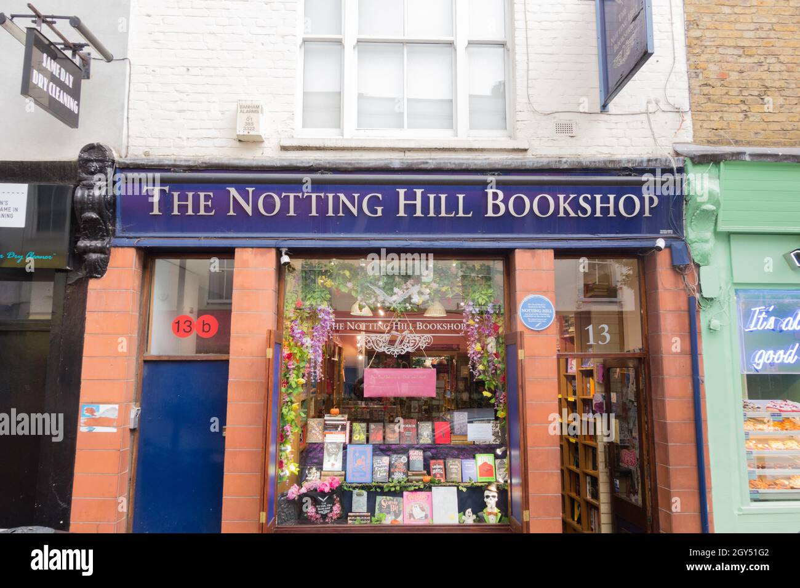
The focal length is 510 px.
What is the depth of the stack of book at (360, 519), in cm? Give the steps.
Opposite edges: (347, 519), (371, 519)
Real size ~ 25.3 cm
Size in the image = 371 - 347 = 24 px
Distance = focal length * real size / size in the image = 510 * 25.3 / 24 = 537.6 cm
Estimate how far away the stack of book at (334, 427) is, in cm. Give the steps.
Opposite edges: (339, 414), (338, 442)
Real size ~ 31.0 cm
Size in the image = sqrt((339 - 338)**2 + (442 - 414)**2) = 28 px
Distance = focal length * real size / size in the image = 510 * 31.0 / 28 = 564.6 cm
